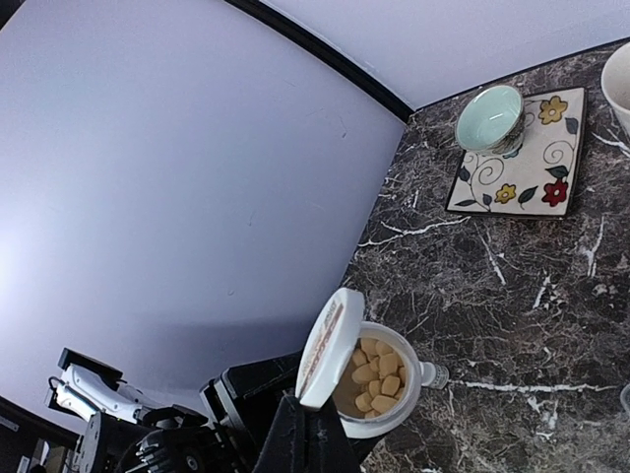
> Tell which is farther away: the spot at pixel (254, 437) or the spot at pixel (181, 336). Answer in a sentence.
The farther one is the spot at pixel (181, 336).
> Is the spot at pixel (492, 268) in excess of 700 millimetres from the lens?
no
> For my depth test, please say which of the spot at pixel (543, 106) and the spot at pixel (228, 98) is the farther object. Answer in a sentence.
It would be the spot at pixel (228, 98).
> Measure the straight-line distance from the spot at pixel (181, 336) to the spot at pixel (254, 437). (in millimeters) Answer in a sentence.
I get 493 millimetres.
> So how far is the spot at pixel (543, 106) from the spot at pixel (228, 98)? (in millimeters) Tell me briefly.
Approximately 573 millimetres.
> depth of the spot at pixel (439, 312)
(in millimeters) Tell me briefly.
Around 427 millimetres.
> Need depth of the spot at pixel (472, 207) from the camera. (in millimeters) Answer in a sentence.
The depth is 437 millimetres.
